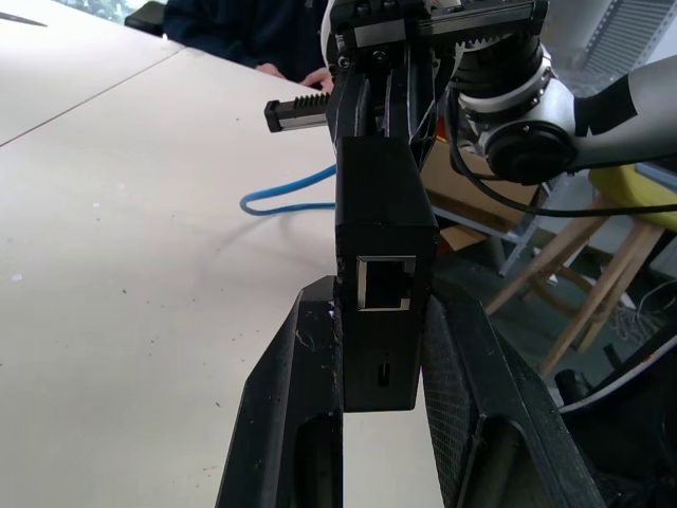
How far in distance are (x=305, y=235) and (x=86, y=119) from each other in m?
0.241

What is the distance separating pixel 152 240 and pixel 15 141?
155 millimetres

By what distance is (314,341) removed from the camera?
0.070 metres

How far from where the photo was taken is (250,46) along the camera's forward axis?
0.885 meters

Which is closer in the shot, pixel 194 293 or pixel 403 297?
pixel 403 297

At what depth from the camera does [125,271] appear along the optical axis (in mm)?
256

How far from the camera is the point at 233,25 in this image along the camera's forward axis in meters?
0.864

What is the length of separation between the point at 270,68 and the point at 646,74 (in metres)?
0.734

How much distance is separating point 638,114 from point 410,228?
28.2 cm

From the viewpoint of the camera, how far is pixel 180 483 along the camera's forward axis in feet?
0.572

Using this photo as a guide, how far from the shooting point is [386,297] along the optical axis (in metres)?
0.086

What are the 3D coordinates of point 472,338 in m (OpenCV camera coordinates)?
(0.022, 0.014, 0.070)

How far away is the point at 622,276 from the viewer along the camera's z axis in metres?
1.112

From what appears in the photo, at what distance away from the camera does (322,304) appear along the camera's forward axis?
0.079 meters

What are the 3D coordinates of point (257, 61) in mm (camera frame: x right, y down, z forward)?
(-171, -408, 871)

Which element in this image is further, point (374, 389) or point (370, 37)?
point (370, 37)

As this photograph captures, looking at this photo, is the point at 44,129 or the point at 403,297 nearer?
the point at 403,297

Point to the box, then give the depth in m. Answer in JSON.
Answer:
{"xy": [381, 277], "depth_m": 0.084}
